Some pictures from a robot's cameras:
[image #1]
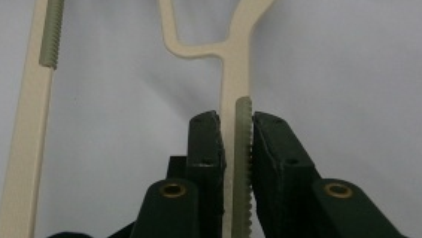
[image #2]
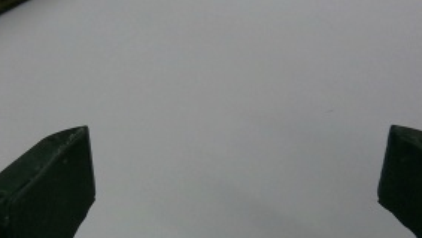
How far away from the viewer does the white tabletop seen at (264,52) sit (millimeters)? 300 millimeters
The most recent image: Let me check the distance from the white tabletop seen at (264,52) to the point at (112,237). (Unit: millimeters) 202 millimeters
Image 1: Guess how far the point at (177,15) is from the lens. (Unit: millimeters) 182 millimeters
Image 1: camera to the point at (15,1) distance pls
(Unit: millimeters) 184 millimeters
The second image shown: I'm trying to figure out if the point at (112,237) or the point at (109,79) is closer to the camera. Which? the point at (112,237)
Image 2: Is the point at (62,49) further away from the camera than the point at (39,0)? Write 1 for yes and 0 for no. 0
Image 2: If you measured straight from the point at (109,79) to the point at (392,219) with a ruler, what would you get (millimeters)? 243 millimeters
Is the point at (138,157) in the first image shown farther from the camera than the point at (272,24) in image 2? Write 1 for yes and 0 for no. 0
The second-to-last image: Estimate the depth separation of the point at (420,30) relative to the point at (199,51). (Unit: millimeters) 62 millimeters
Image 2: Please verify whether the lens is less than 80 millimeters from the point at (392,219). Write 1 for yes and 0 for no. 0
